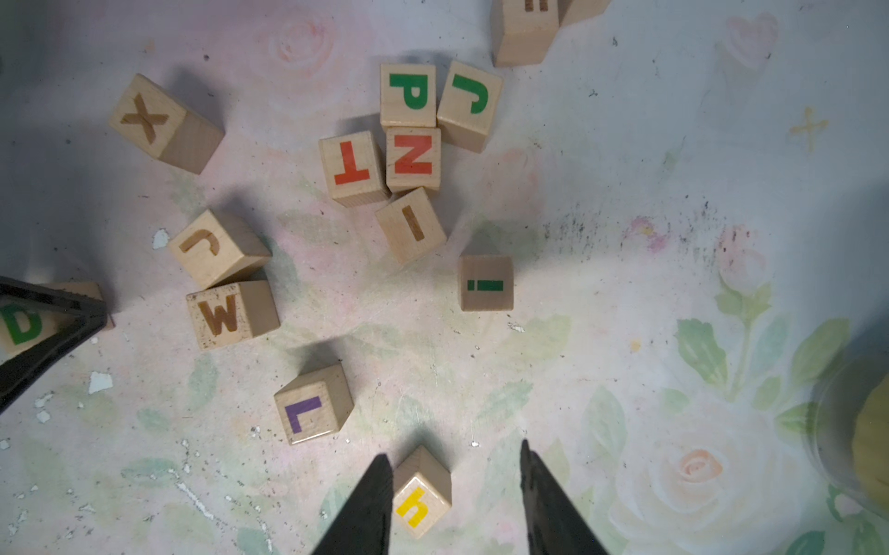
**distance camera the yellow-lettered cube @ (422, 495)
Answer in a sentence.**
From where the picture was taken, the yellow-lettered cube @ (422, 495) is about 0.182 meters away.

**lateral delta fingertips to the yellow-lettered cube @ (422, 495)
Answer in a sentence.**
The lateral shift required before the jaws line up with the yellow-lettered cube @ (422, 495) is 0.015 meters to the left.

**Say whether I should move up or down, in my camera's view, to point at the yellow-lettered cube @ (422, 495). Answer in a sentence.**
In the gripper's camera frame, the direction toward the yellow-lettered cube @ (422, 495) is down.

